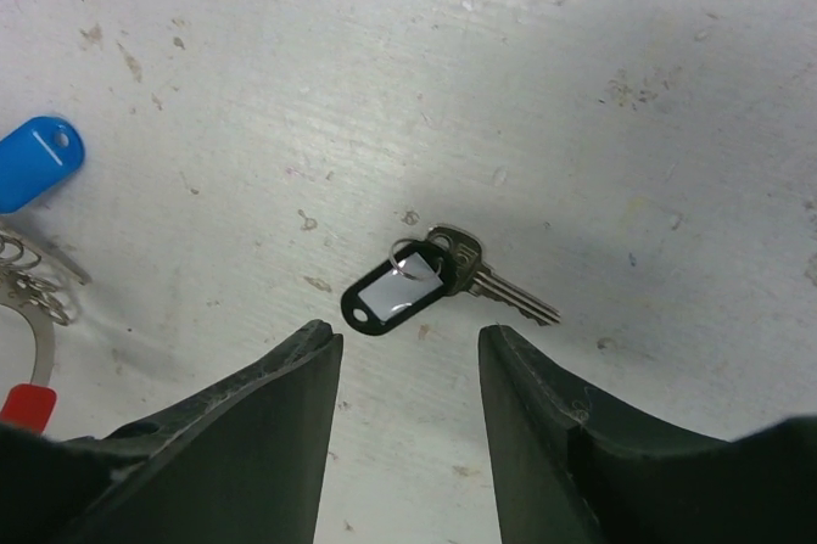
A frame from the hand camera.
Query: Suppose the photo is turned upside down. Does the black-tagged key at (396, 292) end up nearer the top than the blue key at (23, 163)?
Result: yes
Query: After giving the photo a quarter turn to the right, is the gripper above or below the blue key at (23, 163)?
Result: below
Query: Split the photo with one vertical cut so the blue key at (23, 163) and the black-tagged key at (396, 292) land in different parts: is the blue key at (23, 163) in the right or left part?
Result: left
